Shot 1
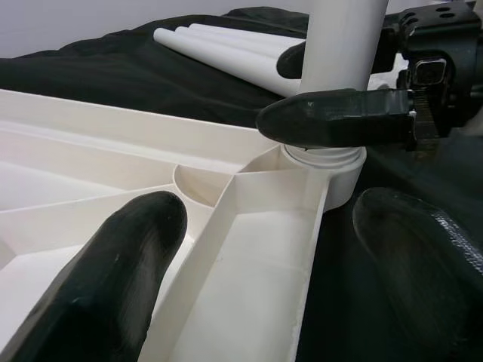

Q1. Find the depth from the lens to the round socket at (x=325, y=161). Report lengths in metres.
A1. 0.182 metres

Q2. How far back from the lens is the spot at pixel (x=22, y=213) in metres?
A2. 0.181 metres

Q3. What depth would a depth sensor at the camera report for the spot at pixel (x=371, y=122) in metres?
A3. 0.132 metres

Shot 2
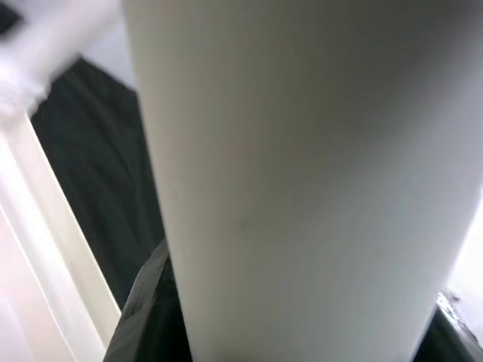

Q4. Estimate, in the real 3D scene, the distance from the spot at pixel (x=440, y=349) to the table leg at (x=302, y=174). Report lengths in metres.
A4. 0.047 metres

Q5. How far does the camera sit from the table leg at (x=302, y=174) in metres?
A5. 0.054 metres

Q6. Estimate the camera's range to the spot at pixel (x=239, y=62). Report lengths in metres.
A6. 0.050 metres

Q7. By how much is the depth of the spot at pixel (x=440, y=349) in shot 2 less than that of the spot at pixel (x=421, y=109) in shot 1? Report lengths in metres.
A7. 0.070 metres

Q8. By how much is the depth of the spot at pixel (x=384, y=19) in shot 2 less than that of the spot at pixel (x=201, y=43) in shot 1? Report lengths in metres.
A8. 0.391 metres

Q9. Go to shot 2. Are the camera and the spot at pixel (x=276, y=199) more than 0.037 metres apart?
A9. yes

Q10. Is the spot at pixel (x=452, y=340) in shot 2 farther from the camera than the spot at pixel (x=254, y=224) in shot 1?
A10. no

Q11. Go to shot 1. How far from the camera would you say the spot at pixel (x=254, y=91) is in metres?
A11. 0.366 metres

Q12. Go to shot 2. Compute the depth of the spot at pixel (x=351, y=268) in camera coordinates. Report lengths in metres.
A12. 0.060 metres

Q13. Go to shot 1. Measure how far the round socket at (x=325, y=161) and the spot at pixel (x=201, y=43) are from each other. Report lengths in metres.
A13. 0.332 metres

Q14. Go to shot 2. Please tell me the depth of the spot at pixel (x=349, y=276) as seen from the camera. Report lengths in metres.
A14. 0.060 metres

